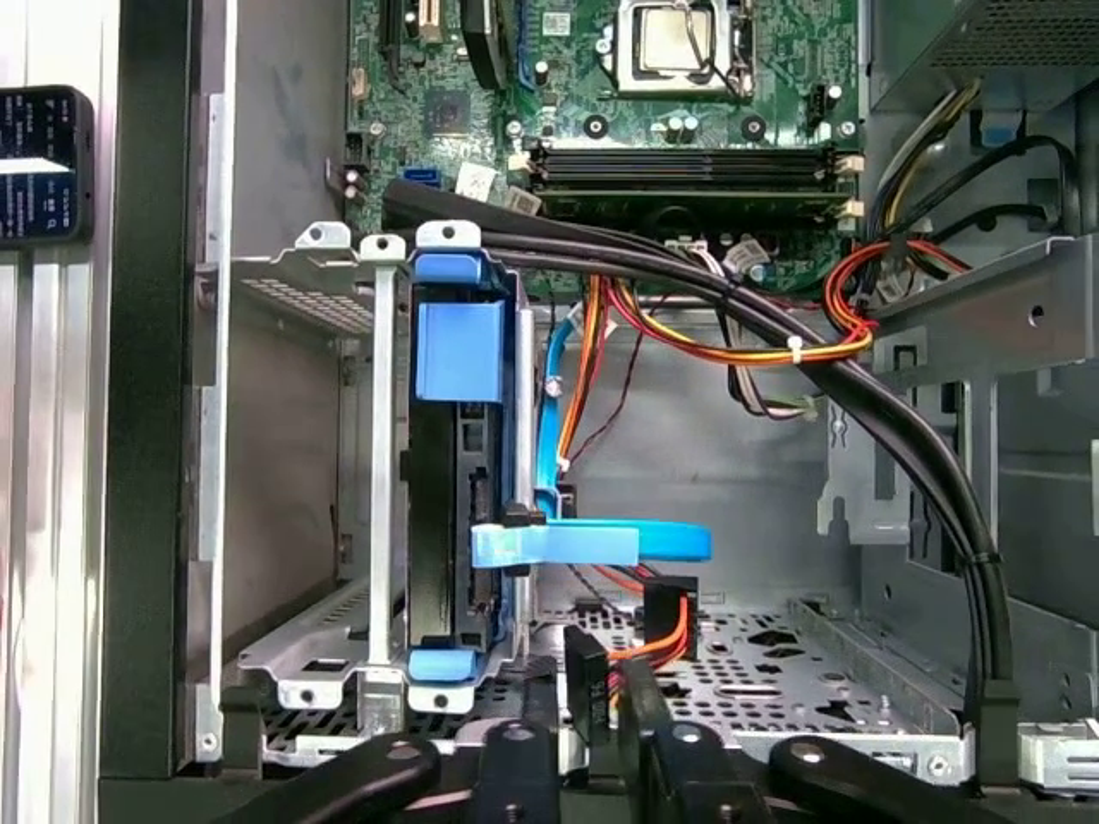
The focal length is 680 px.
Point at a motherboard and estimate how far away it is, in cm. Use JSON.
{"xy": [673, 121], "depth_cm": 31.4}
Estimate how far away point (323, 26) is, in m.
0.30
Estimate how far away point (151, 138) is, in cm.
16.8
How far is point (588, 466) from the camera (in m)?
0.33
